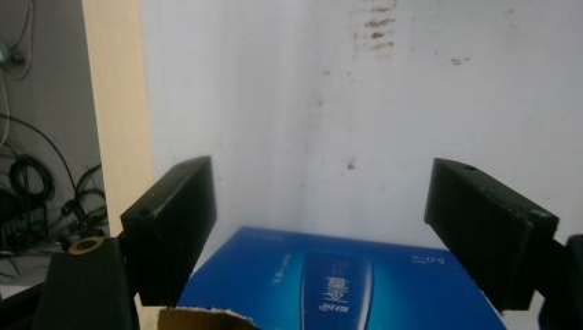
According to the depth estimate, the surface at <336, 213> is 34.1 cm from the camera.
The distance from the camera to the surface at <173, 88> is 34.8 cm.
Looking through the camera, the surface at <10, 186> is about 127.8 cm away.
